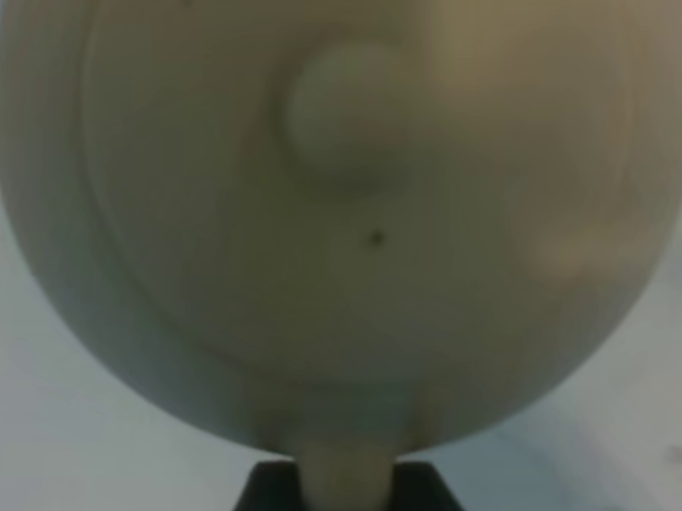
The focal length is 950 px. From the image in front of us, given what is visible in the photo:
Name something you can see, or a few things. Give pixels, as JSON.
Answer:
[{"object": "lidded teapot", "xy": [348, 143]}, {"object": "loop handle", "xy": [348, 502]}]

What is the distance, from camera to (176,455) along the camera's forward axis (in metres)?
0.284

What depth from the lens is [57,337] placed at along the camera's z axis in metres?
0.284

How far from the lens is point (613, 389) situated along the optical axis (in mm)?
240

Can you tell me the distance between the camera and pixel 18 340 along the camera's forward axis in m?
0.288

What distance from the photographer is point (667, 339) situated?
0.233 meters

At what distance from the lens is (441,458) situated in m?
0.258

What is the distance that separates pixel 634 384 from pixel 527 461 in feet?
0.114

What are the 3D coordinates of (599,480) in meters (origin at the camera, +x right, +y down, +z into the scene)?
(0.066, 0.058, 0.247)

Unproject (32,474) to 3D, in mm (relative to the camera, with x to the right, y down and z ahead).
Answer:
(-98, 70, 301)

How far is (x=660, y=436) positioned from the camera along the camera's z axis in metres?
0.240

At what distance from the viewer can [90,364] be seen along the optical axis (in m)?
0.283
